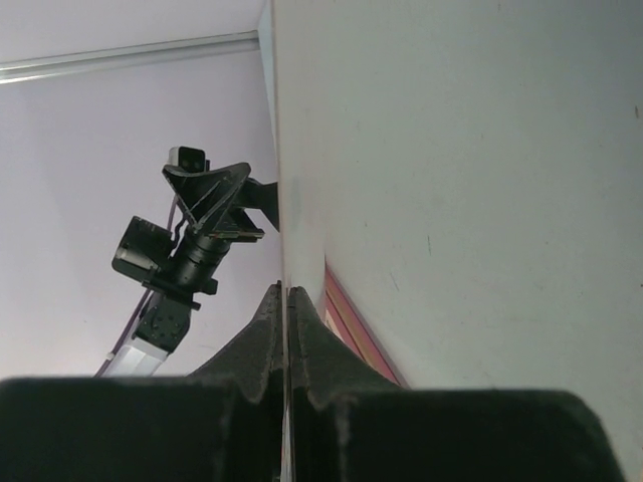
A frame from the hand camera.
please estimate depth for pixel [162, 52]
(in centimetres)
77 cm

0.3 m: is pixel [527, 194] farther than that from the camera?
No

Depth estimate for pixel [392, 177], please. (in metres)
0.26 m

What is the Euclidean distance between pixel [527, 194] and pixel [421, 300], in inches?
5 in

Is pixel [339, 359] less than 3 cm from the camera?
No

